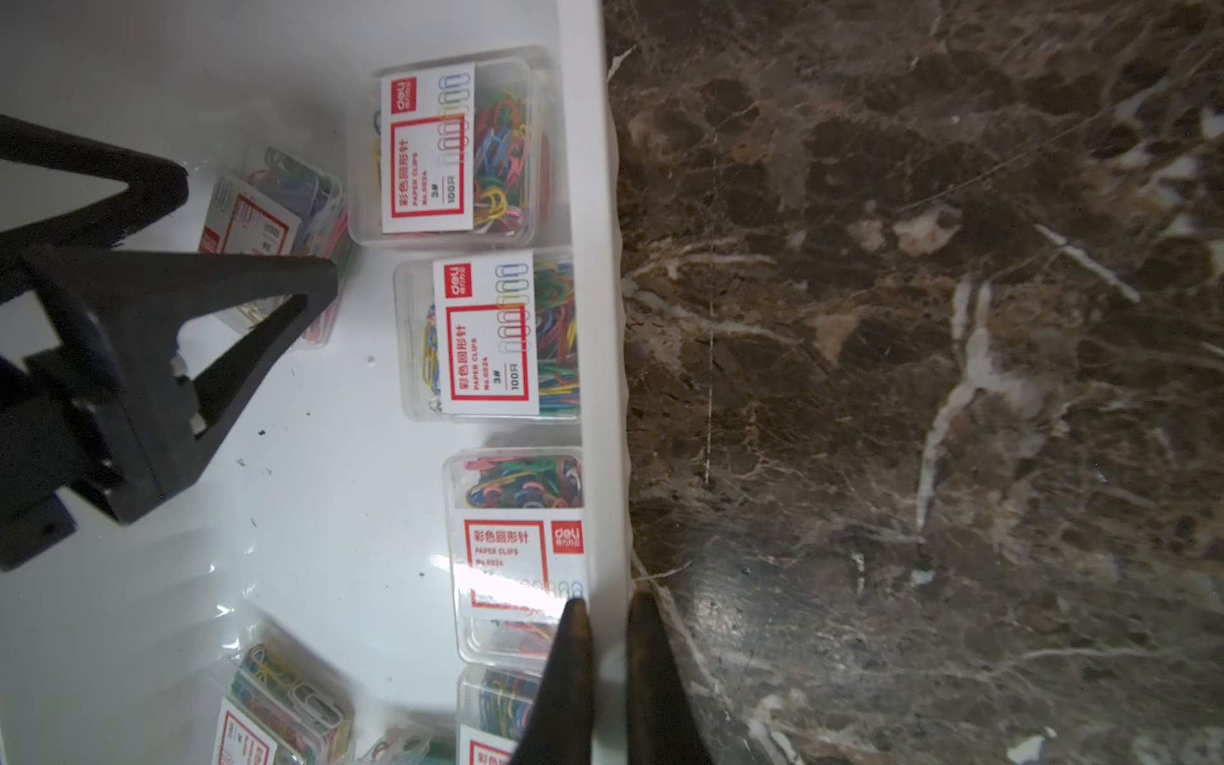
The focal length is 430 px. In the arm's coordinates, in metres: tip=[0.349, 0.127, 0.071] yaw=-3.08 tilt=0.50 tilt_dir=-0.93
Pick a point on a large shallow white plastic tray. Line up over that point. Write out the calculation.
Large shallow white plastic tray: pixel (308, 530)
Going straight down, the gripper lands at: (661, 522)
Offset right in the picture ≈ -0.154 m
Offset up in the picture ≈ -0.018 m
Picture right, in the arm's axes = (cos(yaw), sin(yaw)) = (cos(-3.08), sin(-3.08)) = (-0.998, -0.062)
Picture up, in the arm's axes = (-sin(yaw), cos(yaw)) = (0.062, -0.998)
Move = offset right × picture right + offset up × picture up = -0.154 × (-0.998, -0.062) + (-0.018) × (0.062, -0.998) = (0.153, 0.028) m
Target = tip + move = (0.349, 0.127) + (0.153, 0.028) = (0.502, 0.155) m
Length of the move = √(0.153² + 0.028²) = 0.156 m
Lined up before moving (within 0.02 m)? 0.156 ≥ 0.02, so no
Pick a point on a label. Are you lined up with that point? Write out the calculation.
Label: pixel (427, 97)
Going straight down, the gripper lands at: (661, 522)
Offset right in the picture ≈ -0.068 m
Offset up in the picture ≈ 0.129 m
Picture right, in the arm's axes = (cos(yaw), sin(yaw)) = (cos(-3.08), sin(-3.08)) = (-0.998, -0.062)
Picture up, in the arm's axes = (-sin(yaw), cos(yaw)) = (0.062, -0.998)
Move = offset right × picture right + offset up × picture up = -0.068 × (-0.998, -0.062) + 0.129 × (0.062, -0.998) = (0.076, -0.125) m
Target = tip + move = (0.349, 0.127) + (0.076, -0.125) = (0.425, 0.002) m
Length of the move = √(0.076² + (-0.125)²) = 0.146 m
Lined up (within 0.02 m)? 0.146 ≥ 0.02, so no
